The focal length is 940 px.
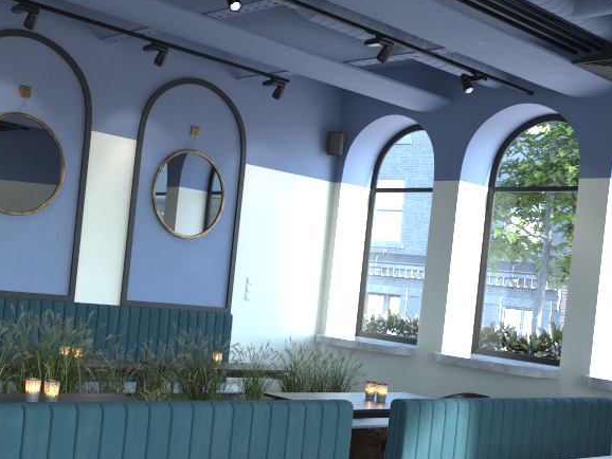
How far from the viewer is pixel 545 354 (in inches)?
348

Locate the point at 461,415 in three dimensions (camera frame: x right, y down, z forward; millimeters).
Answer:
(862, 1033, 5176)

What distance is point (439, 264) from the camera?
9.25 meters

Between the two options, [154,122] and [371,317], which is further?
[371,317]

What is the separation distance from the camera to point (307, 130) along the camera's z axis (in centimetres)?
1016

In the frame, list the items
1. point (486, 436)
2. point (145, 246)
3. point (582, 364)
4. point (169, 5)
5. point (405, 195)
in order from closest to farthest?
point (486, 436), point (169, 5), point (582, 364), point (145, 246), point (405, 195)

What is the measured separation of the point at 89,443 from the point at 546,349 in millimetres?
6125

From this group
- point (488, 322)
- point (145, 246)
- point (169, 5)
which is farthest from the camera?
point (488, 322)

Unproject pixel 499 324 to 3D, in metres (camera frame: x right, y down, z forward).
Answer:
(1.91, 0.94, 9.26)

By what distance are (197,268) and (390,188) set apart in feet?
8.28

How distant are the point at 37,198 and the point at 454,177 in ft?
13.0

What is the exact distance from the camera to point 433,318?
30.3 ft

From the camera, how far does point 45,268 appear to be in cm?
808

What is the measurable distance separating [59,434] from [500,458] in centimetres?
291

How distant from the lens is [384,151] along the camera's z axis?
10.6 m

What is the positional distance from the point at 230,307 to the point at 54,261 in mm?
2007

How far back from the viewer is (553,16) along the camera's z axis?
7.83 m

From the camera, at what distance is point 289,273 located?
32.9ft

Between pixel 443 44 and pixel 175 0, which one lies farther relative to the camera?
pixel 175 0

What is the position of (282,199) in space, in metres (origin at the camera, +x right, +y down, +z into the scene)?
(-0.25, -0.31, 9.94)

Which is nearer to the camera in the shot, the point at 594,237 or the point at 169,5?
the point at 169,5

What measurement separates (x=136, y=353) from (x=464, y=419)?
4.23 meters

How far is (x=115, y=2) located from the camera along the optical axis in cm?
690
